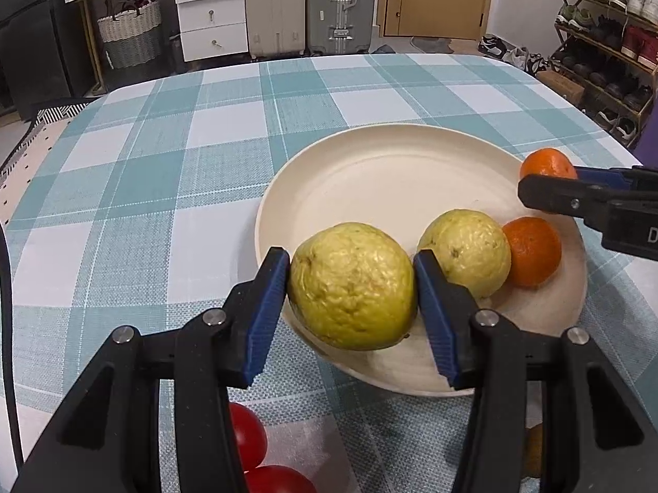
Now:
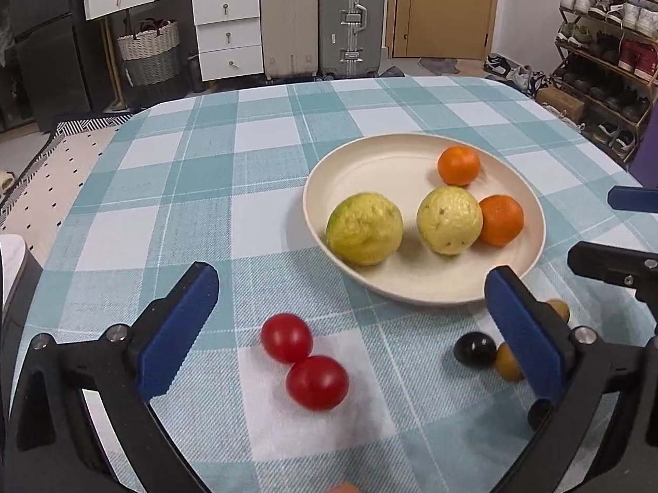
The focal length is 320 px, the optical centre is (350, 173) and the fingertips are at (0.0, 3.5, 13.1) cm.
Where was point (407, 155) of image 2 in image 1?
[403, 153]
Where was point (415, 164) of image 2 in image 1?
[413, 165]
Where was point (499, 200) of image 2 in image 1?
[531, 227]
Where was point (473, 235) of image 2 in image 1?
[497, 283]
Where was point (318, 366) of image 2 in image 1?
[275, 480]
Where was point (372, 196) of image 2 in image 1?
[360, 231]
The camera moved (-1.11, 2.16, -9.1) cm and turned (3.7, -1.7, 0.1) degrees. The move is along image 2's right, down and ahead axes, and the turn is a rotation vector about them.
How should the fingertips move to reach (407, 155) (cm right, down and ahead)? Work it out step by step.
In image 1: (403, 153)
Lens distortion: small
Without the rotation = (403, 153) rotated by (-3.7, 1.7, -0.1) degrees = (413, 174)
Shift in y = 174 - 155 = 19 px
Pixels from centre = 174 - 173 = 1 px
Depth = (focal length * move down - pixels from centre * move ahead) / shift = (320 * 2.16 - 1 * (-9.1)) / 19 = (691.2 - (-9.1)) / 19 = 700.3 / 19 = 36.9 cm
Right of the camera = (x - centre x) * depth / focal length = (407 - 350) * 36.9 / 320 = 6.6 cm
Down from the camera = (y - centre y) * depth / focal length = (155 - 173) * 36.9 / 320 = -2.1 cm
From the fingertips = (right, down, depth) - fingertips = (6.6, -2.1, 36.9) - (0.0, 3.5, 13.1) = (6.6, -5.6, 23.8) cm
If I closed now, would that point be between the fingertips? no
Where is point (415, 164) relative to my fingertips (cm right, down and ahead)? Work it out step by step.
In image 1: (413, 165)
Lens distortion: small
Without the rotation = (413, 165) rotated by (-3.7, 1.7, -0.1) degrees = (423, 186)
Shift in y = 186 - 164 = 22 px
Pixels from centre = 186 - 173 = 13 px
Depth = (focal length * move down - pixels from centre * move ahead) / shift = (320 * 2.16 - 13 * (-9.1)) / 22 = (691.2 - (-118.3)) / 22 = 809.5 / 22 = 36.8 cm
Right of the camera = (x - centre x) * depth / focal length = (415 - 350) * 36.8 / 320 = 7.5 cm
Down from the camera = (y - centre y) * depth / focal length = (164 - 173) * 36.8 / 320 = -1.0 cm
From the fingertips = (right, down, depth) - fingertips = (7.5, -1.0, 36.8) - (0.0, 3.5, 13.1) = (7.5, -4.5, 23.7) cm
If I closed now, would that point be between the fingertips? no
